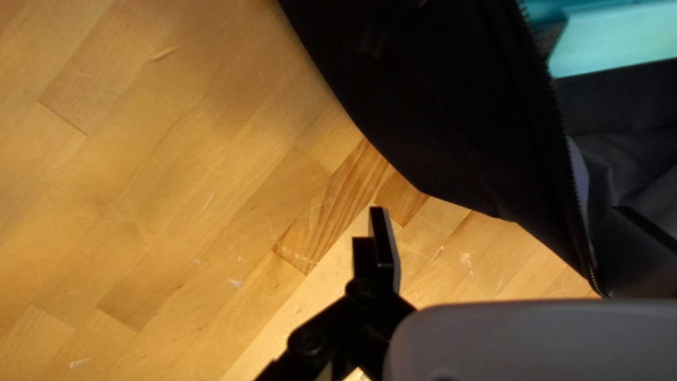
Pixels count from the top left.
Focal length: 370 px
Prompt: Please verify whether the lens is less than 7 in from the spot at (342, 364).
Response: Yes

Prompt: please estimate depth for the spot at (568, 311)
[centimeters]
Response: 7.9 cm or so.

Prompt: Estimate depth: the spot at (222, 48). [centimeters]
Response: It's 19.4 cm away.

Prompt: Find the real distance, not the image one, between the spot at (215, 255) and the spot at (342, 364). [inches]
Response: Approximately 5.2 in.

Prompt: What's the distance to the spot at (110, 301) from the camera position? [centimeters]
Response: The depth is 20.9 cm.

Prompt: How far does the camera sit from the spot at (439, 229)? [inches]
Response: 9.2 in from the camera.

